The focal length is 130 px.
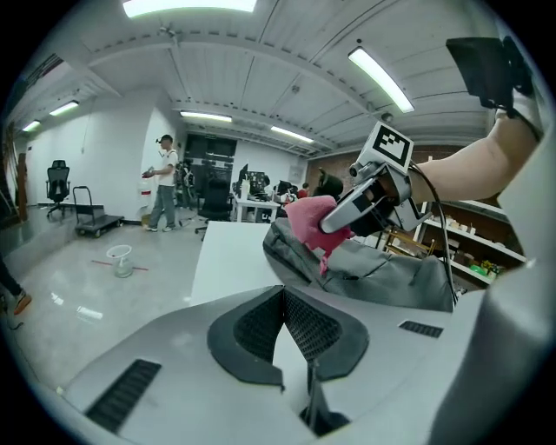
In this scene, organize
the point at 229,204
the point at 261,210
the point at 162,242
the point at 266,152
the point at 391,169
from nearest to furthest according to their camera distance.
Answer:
1. the point at 391,169
2. the point at 162,242
3. the point at 229,204
4. the point at 261,210
5. the point at 266,152

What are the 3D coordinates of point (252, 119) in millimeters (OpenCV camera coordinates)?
(-747, -2634, 2819)

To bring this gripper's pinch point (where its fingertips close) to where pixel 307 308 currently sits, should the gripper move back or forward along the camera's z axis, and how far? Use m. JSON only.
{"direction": "back", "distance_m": 0.028}

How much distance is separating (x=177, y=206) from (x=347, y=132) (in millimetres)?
5658

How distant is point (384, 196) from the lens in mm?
172

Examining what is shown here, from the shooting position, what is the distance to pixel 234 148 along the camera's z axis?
14.347ft

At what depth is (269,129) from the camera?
3609mm

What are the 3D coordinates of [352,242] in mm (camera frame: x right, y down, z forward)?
(221, 64, 380)

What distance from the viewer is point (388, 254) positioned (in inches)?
11.40

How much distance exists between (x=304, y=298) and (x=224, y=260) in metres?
0.282

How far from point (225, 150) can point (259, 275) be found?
5293 millimetres

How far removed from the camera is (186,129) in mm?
3258

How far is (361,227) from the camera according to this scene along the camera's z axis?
21.3 cm

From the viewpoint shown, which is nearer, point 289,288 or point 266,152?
point 289,288

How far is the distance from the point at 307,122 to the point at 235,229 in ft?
12.149

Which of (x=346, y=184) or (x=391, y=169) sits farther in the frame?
(x=346, y=184)

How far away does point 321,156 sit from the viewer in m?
4.602

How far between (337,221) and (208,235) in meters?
0.433

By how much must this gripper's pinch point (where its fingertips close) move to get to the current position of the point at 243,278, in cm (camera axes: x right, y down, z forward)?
(-8.9, 6.7, 15.3)

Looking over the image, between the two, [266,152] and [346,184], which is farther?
[266,152]

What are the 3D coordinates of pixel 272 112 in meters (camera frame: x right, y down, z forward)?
(-0.229, -2.720, 2.693)

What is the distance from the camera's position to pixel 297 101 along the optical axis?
212.7 centimetres

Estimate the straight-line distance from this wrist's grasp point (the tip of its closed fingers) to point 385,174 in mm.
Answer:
200

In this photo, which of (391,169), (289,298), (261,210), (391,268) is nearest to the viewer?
(289,298)

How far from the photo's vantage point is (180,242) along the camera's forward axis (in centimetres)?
178.5

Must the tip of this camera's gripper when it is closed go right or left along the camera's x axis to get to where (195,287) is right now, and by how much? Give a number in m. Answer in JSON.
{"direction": "left", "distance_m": 0.167}

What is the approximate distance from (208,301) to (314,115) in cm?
364.6
